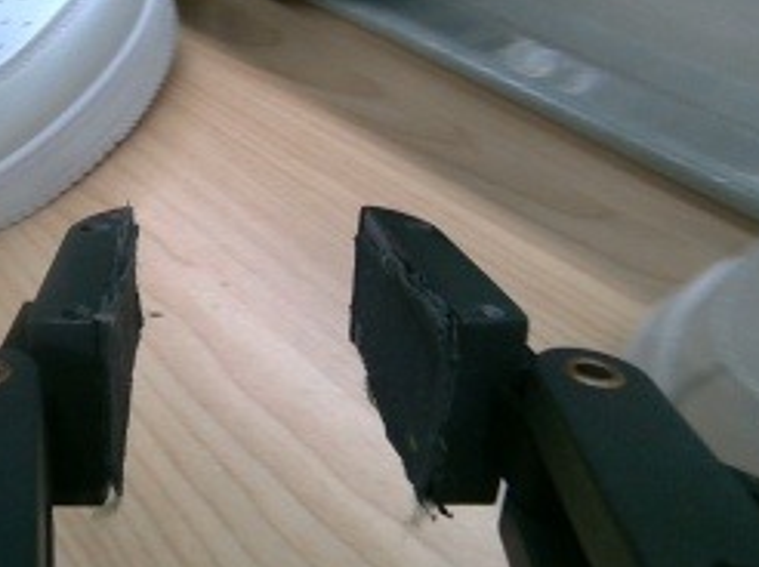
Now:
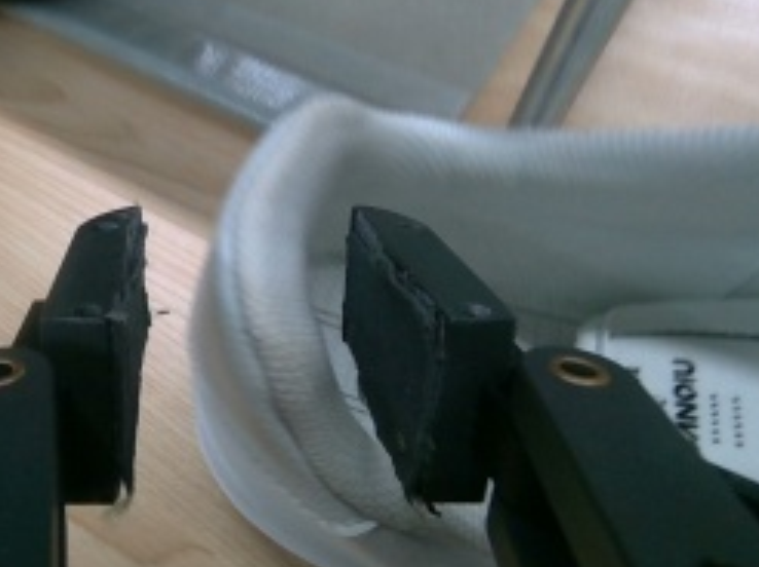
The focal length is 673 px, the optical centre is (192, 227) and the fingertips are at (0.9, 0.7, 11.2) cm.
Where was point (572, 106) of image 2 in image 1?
out of view
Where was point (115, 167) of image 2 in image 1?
[448, 172]
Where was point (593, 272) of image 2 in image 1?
out of view
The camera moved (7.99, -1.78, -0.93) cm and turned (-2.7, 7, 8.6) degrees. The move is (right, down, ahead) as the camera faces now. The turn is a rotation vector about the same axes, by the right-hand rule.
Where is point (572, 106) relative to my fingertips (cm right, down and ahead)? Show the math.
Match in image 1: out of view, so can't triangulate
Estimated depth ≈ 21.1 cm
Right of the camera = (x - centre x) × depth / focal length = (572 - 192) × 21.1 / 673 = 11.9 cm
Down from the camera = (y - centre y) × depth / focal length = (106 - 227) × 21.1 / 673 = -3.8 cm
Offset = (right, down, depth) - fingertips = (11.9, -3.8, 21.1) - (0.9, 0.7, 11.2) = (11.0, -4.5, 9.9) cm
Between the fingers? no
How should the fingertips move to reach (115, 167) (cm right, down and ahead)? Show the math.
Match in image 1: (448, 172)
Lens distortion: small
Corrected for the turn = (448, 172) rotated by (2.7, -7, -8.6) degrees = (346, 112)
Disparity in x = 346 - 115 = 231 px
Pixels from centre = 346 - 192 = 154 px
Depth = (focal length × move right - pixels from centre × move ahead) / disparity = (673 × 7.99 - 154 × (-0.93)) / 231 = (5377.27 - (-143.22)) / 231 = 5520.49 / 231 = 23.9 cm
Right of the camera = (x - centre x) × depth / focal length = (115 - 192) × 23.9 / 673 = -2.7 cm
Down from the camera = (y - centre y) × depth / focal length = (167 - 227) × 23.9 / 673 = -2.1 cm
Offset = (right, down, depth) - fingertips = (-2.7, -2.1, 23.9) - (0.9, 0.7, 11.2) = (-3.6, -2.8, 12.7) cm
Between the fingers? no
